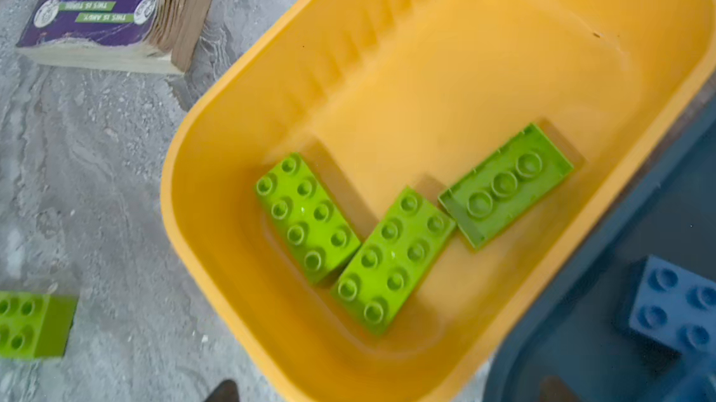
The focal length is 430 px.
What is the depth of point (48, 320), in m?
0.235
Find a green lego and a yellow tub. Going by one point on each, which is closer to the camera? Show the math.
Green lego: pixel (406, 242), depth ≈ 20.8 cm
Yellow tub: pixel (516, 4), depth ≈ 26.1 cm
Compare the depths: 20.8 < 26.1
Closer: green lego
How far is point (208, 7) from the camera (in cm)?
31.1
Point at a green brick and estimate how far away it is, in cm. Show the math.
Pixel: (529, 165)
Opposite edges: (458, 223), (555, 147)
Span in the image = √((555 - 458)² + (223 - 147)²) = 123 px
Physical span ≈ 6.2 cm
Distance = focal length · physical span / span in the image = 430 · 6.2 / 123 = 21.7 cm
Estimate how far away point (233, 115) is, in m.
0.217
